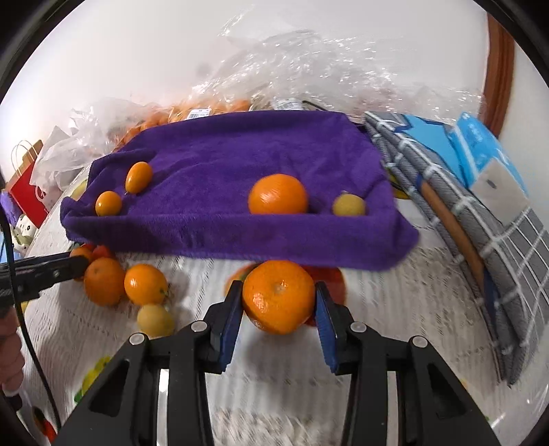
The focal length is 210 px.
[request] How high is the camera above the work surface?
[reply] Approx. 13.3 cm
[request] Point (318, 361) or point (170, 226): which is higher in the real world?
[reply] Point (170, 226)
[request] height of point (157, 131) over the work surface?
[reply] Approx. 2.4 cm
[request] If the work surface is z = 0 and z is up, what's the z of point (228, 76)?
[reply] Approx. 6.7 cm
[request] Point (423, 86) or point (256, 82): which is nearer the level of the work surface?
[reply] Point (256, 82)
